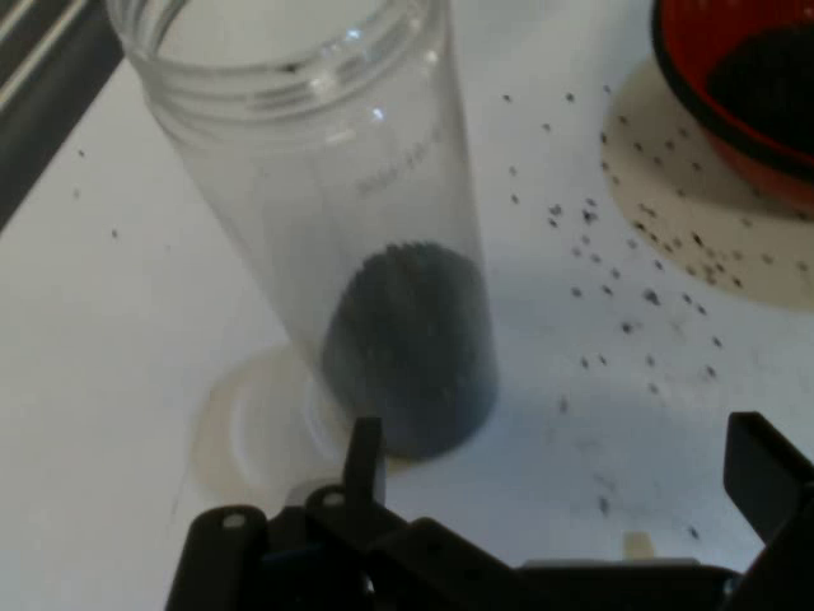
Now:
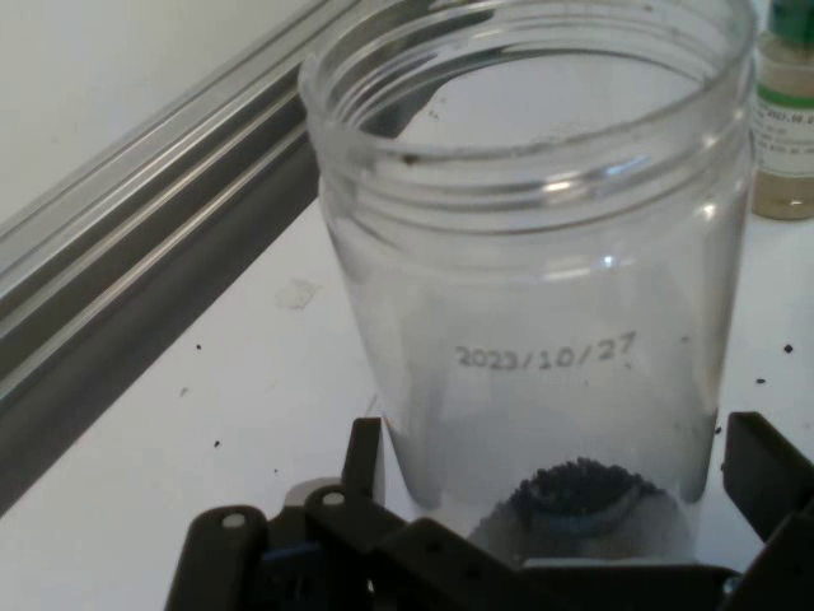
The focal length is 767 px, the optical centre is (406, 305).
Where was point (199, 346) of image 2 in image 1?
[82, 153]
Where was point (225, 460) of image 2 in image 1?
[125, 245]
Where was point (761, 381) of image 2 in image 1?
[549, 129]
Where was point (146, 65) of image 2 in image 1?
out of view
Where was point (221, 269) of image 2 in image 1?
[92, 80]
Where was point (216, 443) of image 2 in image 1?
[115, 233]
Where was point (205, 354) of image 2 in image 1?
[90, 159]
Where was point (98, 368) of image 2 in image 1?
out of view
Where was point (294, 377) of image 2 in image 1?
[173, 171]
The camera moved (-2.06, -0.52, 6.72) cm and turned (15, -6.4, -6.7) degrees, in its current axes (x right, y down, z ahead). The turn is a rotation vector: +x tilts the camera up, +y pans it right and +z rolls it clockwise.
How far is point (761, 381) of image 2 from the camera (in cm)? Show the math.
Same point in image 1: (549, 129)
Lens distortion: small
Corrected for the turn = (549, 129) rotated by (-15, 6.4, 6.7) degrees = (644, 353)
Disparity in x = 644 - 761 = -117 px
Pixels from centre = 644 - 406 = 238 px
Depth = (focal length * move right - pixels from centre * move ahead) / disparity = (767 * (-2.06) - 238 * 6.72) / (-117) = (-1580.02 - 1599.36) / (-117) = -3179.38 / (-117) = 27.2 cm
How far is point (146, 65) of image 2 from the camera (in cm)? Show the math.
Same point in image 1: out of view, so can't triangulate
Estimated depth: about 57.3 cm
